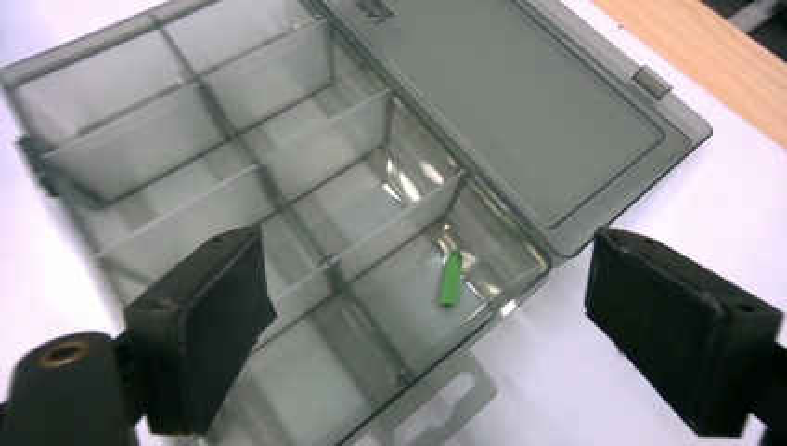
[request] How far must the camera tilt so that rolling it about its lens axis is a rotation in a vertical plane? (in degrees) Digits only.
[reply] 68
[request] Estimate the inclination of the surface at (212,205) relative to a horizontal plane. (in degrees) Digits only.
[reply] 90
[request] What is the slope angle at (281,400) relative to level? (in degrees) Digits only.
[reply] 1
